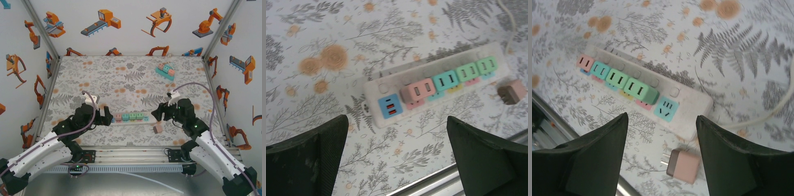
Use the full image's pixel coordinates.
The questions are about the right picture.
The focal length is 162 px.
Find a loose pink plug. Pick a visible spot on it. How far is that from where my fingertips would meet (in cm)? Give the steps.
Where the fingertips would meet: at (661, 118), depth ~ 14.9 cm
Loose pink plug: at (684, 166), depth ~ 24.3 cm
Ahead = object depth - fingertip depth = 24.3 - 14.9 = 9.4 cm
Right of the fingertips ~ 3.3 cm
Down from the fingertips ~ 8.5 cm
Straight-line distance = sqrt(ahead**2 + right**2 + down**2) = sqrt(9.4**2 + 3.3**2 + 8.5**2) = 13.1 cm
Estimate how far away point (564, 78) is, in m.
0.417
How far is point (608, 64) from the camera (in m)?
0.332
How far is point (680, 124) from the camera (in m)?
0.254
